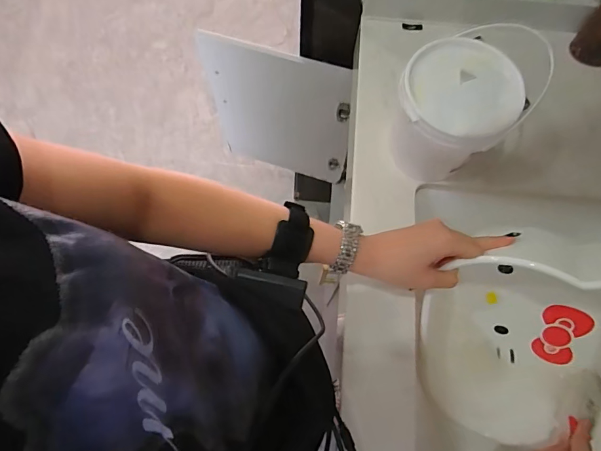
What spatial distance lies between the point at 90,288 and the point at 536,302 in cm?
51.5

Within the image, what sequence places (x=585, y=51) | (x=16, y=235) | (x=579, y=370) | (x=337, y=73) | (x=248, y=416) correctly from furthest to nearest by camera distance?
(x=337, y=73), (x=585, y=51), (x=579, y=370), (x=248, y=416), (x=16, y=235)

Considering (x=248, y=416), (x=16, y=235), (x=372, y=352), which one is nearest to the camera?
(x=16, y=235)

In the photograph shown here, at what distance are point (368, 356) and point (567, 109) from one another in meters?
0.46

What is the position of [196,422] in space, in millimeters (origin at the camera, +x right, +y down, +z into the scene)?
(-58, 109, 220)

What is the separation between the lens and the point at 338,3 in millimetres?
627

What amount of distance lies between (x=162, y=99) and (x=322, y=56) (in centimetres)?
107.3

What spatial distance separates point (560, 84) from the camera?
1.911ft

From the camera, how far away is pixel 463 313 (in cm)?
56.3

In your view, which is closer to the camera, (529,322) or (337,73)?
(529,322)

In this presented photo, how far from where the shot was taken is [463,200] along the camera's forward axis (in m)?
0.55

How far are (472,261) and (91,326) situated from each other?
35.0cm

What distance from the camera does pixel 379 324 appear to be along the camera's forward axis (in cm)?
46.8

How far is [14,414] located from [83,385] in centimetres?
2.6

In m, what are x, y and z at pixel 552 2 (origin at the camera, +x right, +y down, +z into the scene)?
(0.356, -0.316, 0.564)

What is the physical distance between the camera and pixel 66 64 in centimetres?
166.1

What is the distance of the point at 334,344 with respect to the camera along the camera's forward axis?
0.46m

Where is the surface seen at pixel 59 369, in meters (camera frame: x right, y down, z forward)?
(-0.102, 0.061, 0.168)

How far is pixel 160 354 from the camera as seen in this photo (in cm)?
22.1

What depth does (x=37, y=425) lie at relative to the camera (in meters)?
0.15

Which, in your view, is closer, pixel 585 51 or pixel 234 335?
pixel 234 335

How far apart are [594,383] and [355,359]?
311 mm
